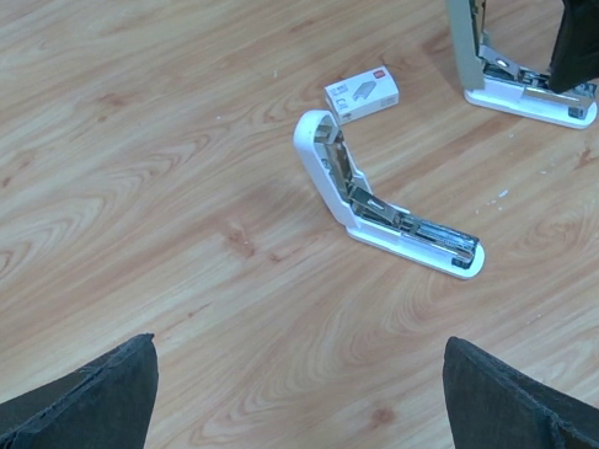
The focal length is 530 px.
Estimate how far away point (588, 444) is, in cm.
7.8
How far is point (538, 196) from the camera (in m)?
0.415
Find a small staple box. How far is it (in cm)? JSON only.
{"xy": [360, 95], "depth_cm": 43.4}
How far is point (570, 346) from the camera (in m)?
0.377
